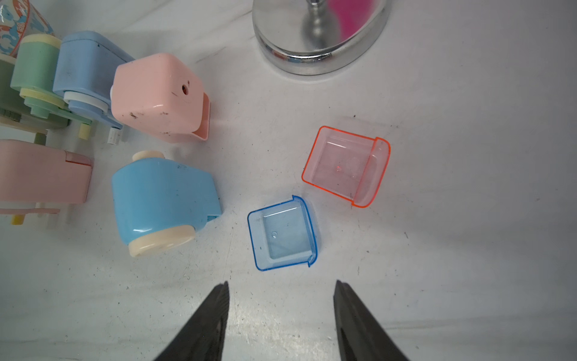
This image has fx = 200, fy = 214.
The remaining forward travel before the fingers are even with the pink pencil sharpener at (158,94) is twelve centimetres.
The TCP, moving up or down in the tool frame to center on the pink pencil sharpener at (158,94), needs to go seven centimetres up.
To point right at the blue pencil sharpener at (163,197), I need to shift nine centimetres left and one centimetre up.
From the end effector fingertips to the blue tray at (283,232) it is eleven centimetres.
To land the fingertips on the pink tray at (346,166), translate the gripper six centimetres right, one centimetre up and twelve centimetres forward.
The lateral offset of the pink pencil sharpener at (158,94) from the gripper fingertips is ten centimetres left.
